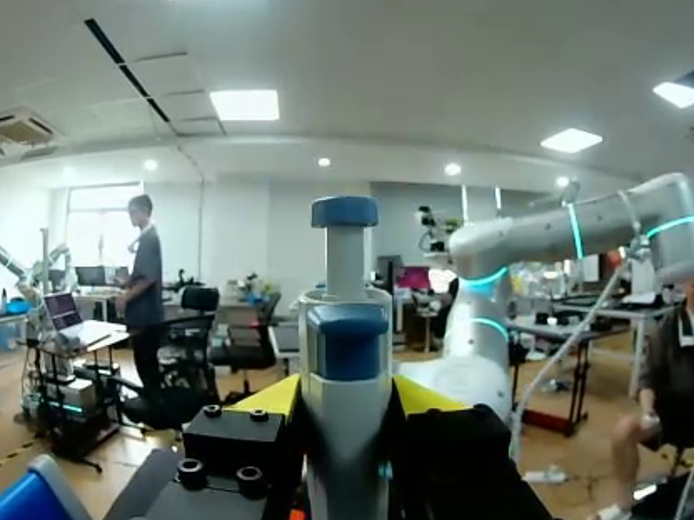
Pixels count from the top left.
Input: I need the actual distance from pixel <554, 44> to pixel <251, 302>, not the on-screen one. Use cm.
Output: 382.5
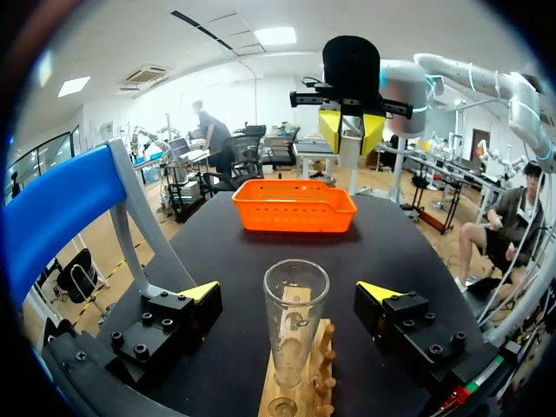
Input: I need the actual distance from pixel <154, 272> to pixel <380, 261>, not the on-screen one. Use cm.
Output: 49.1
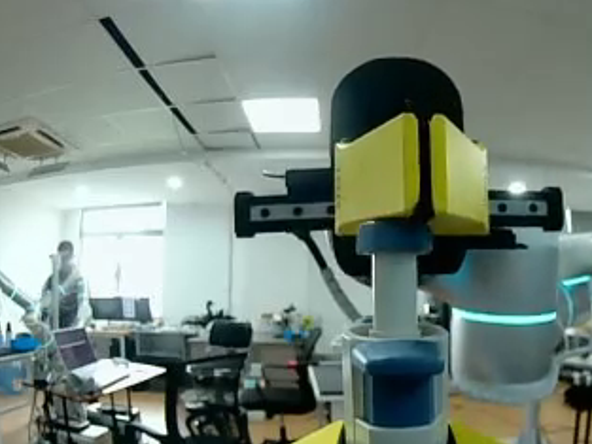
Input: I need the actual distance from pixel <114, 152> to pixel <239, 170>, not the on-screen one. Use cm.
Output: 143.3
